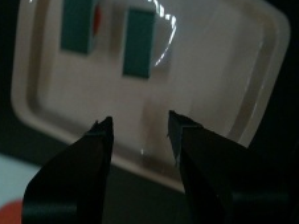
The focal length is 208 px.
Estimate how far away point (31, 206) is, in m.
0.070
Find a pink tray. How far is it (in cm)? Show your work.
Pixel: (232, 25)
Edge pixels: (19, 3), (267, 99)
Size in the image = √((267 - 19)² + (99 - 3)²) = 266 px
Actual size ≈ 24.7 cm
Depth = focal length × actual size / size in the image = 208 × 24.7 / 266 = 19.3 cm
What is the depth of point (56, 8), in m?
0.185
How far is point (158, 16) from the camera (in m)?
0.189
